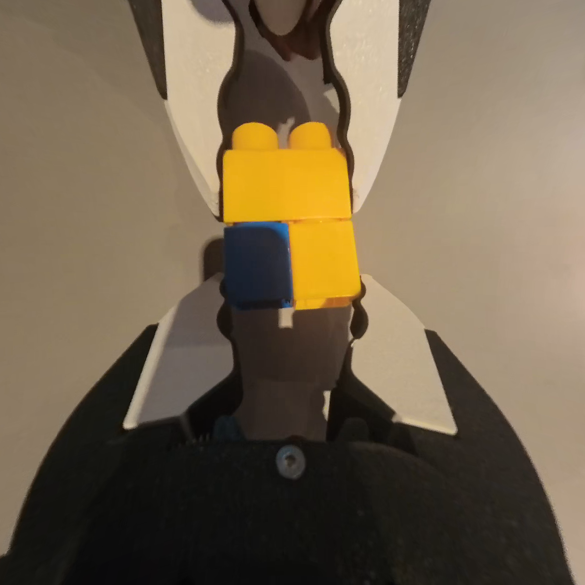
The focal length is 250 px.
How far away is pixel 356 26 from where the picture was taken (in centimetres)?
9.4

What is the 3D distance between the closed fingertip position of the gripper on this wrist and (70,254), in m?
0.137

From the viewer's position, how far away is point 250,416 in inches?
5.94

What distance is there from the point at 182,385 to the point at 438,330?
6.81 inches

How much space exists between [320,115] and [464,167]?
124mm

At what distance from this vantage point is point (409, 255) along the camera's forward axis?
182 mm

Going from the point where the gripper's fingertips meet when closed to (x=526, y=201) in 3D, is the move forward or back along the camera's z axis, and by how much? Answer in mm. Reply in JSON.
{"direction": "forward", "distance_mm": 59}

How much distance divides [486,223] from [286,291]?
0.606 feet

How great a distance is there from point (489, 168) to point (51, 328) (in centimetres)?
33.3

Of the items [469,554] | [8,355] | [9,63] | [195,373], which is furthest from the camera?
[9,63]

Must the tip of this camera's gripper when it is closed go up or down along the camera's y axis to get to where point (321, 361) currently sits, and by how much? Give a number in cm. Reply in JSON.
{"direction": "down", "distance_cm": 5.5}

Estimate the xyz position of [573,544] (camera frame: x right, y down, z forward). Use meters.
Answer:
(0.189, 0.170, 0.165)

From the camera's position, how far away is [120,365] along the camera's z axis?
7.3 centimetres

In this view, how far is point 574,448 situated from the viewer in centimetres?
17.6

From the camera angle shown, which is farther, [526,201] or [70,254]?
[526,201]

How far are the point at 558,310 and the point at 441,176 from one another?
5.47 inches

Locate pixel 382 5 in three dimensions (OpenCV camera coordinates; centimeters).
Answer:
(3.4, -10.7, 9.1)

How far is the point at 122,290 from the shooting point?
0.152m

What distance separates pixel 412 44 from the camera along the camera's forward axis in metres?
0.098

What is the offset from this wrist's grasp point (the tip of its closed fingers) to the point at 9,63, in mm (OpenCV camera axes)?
(-187, -142, 18)

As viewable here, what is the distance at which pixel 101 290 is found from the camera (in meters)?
0.150

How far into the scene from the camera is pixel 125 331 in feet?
0.487

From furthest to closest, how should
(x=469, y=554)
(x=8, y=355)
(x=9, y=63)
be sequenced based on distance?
(x=9, y=63) > (x=8, y=355) > (x=469, y=554)

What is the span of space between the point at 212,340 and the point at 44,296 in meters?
0.135

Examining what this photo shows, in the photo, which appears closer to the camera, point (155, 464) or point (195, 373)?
point (155, 464)

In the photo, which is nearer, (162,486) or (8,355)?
(162,486)

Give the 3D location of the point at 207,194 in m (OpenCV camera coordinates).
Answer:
(-0.046, -0.053, 0.133)
